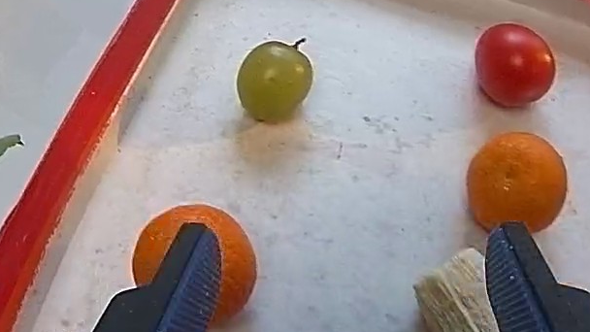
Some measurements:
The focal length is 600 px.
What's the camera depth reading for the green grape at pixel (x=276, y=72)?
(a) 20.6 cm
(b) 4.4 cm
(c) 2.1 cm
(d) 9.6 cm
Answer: a
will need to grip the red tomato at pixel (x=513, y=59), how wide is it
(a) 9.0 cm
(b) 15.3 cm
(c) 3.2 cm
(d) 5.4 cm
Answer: c
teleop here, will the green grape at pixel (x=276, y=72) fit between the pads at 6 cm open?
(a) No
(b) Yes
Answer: b
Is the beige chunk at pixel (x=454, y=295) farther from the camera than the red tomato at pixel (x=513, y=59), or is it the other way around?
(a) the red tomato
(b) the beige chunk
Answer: a
